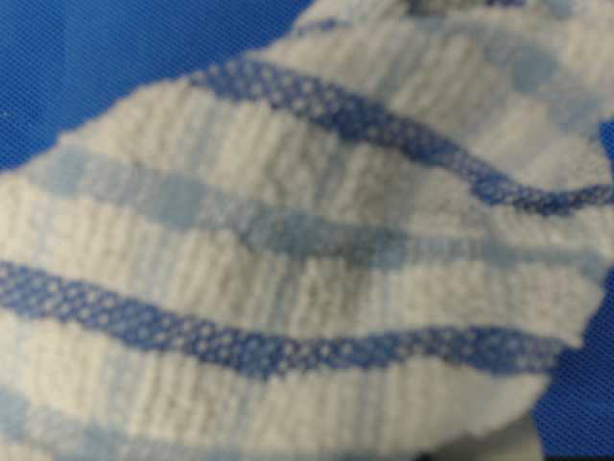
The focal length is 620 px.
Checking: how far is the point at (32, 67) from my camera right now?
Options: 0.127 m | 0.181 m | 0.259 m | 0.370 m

0.181 m

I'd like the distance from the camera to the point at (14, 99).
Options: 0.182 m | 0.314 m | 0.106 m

0.182 m

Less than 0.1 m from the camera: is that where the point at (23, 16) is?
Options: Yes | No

No

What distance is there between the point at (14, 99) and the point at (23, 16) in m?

0.024 m

